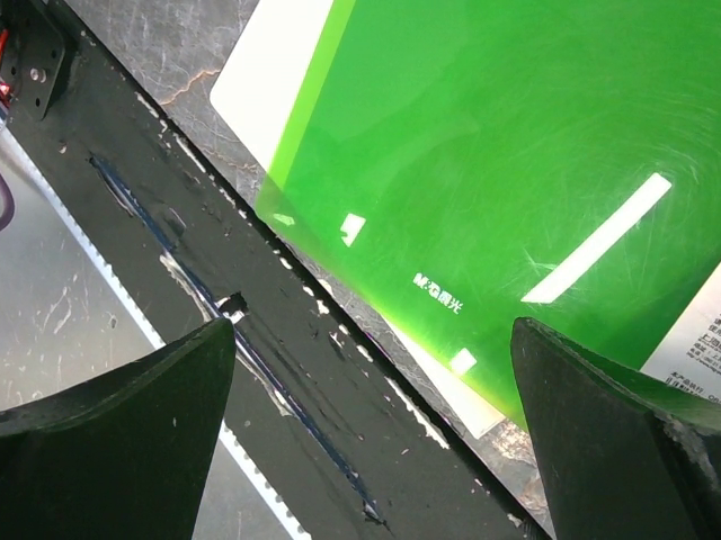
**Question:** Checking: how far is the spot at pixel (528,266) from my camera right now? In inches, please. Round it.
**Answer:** 7 inches

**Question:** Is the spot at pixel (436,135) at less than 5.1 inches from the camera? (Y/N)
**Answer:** N

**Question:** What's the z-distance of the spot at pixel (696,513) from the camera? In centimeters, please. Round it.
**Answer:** 6 centimeters

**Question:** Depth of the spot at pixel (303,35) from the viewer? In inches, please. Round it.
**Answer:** 10 inches

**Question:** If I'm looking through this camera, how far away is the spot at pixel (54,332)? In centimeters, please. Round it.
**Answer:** 40 centimeters

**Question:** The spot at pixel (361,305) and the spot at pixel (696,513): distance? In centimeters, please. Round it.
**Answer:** 19 centimeters

